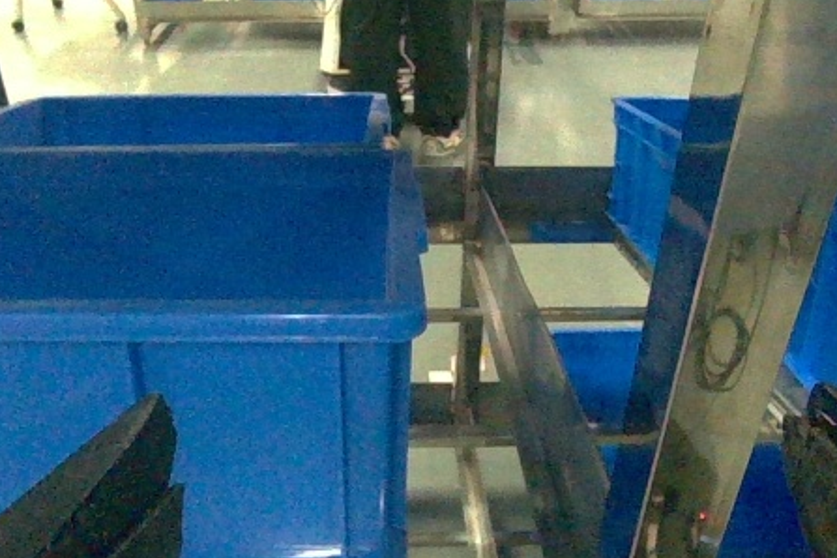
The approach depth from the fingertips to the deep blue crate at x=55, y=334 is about 194 mm.
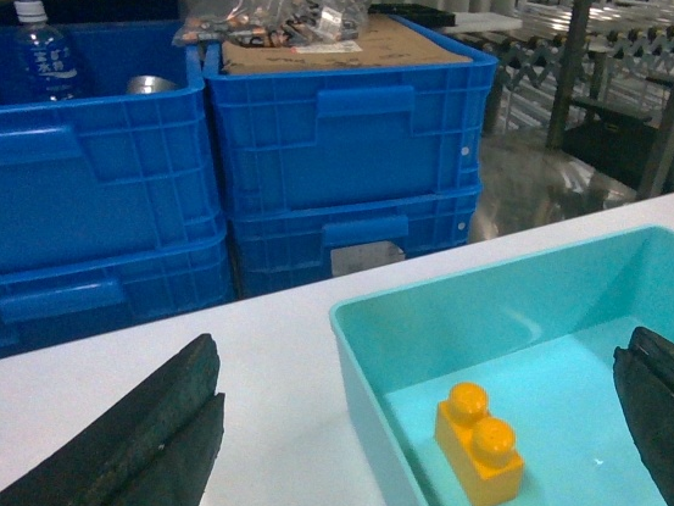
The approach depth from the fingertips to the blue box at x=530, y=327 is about 255 mm.
